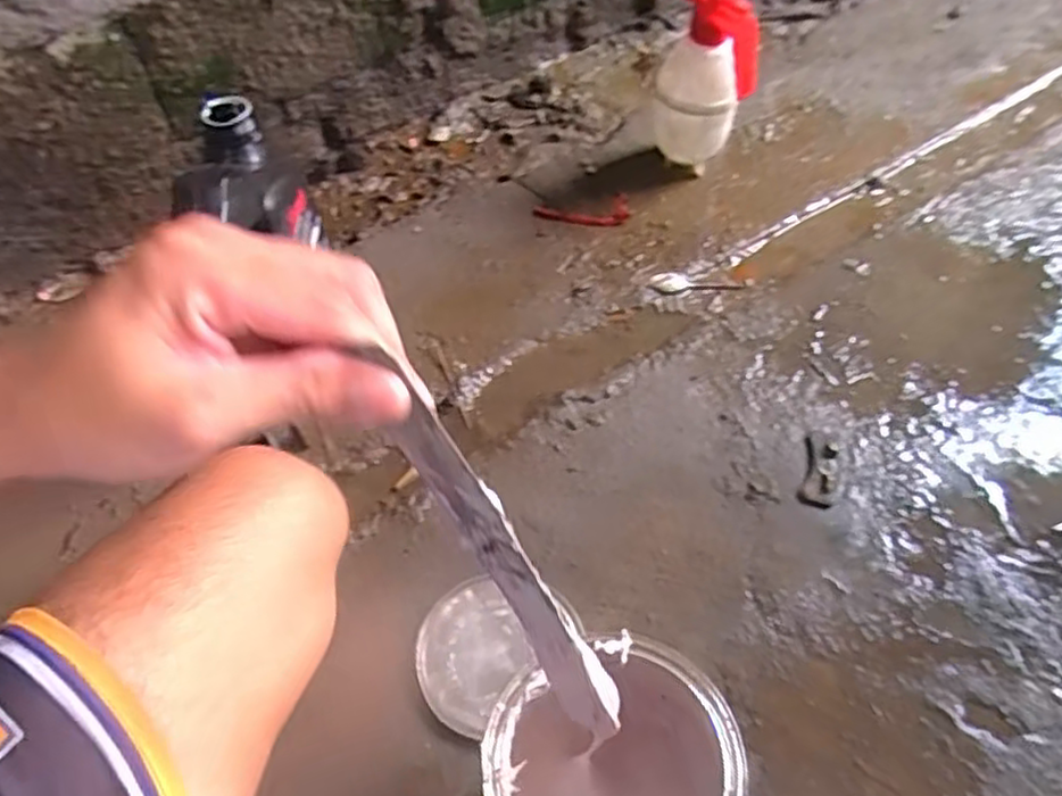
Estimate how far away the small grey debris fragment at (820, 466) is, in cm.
83.0
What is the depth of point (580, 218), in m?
1.074
